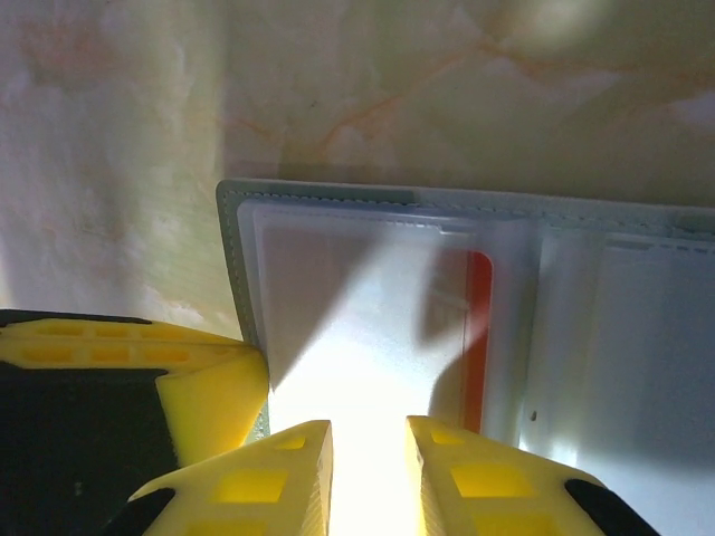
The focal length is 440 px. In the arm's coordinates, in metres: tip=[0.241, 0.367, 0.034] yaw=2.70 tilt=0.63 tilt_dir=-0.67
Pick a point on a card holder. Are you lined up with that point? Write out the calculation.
Card holder: at (240, 280)
Where the gripper would land, going straight down: (392, 416)
Gap right in the image ≈ -0.050 m
Gap up in the image ≈ 0.024 m
Image right, in the arm's axes = (cos(yaw), sin(yaw)) = (cos(2.70), sin(2.70)) = (-0.904, 0.427)
Image up, in the arm's axes = (-sin(yaw), cos(yaw)) = (-0.427, -0.904)
Move = gap right * image right + gap up * image up = -0.050 * (-0.904, 0.427) + 0.024 * (-0.427, -0.904) = (0.035, -0.043) m
Target = tip + move = (0.241, 0.367) + (0.035, -0.043) = (0.276, 0.324) m
Length of the move = sqrt(0.035^2 + (-0.043)^2) = 0.055 m
Lined up (within 0.02 m)? 0.055 >= 0.02, so no
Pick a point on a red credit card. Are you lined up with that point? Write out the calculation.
Red credit card: at (479, 336)
Where the gripper would land, going straight down: (392, 416)
Gap right in the image ≈ 0.019 m
Gap up in the image ≈ 0.025 m
Image right, in the arm's axes = (cos(yaw), sin(yaw)) = (cos(2.70), sin(2.70)) = (-0.904, 0.427)
Image up, in the arm's axes = (-sin(yaw), cos(yaw)) = (-0.427, -0.904)
Move = gap right * image right + gap up * image up = 0.019 * (-0.904, 0.427) + 0.025 * (-0.427, -0.904) = (-0.028, -0.014) m
Target = tip + move = (0.241, 0.367) + (-0.028, -0.014) = (0.213, 0.353) m
Length of the move = sqrt((-0.028)^2 + (-0.014)^2) = 0.031 m
Lined up (within 0.02 m)? 0.031 >= 0.02, so no
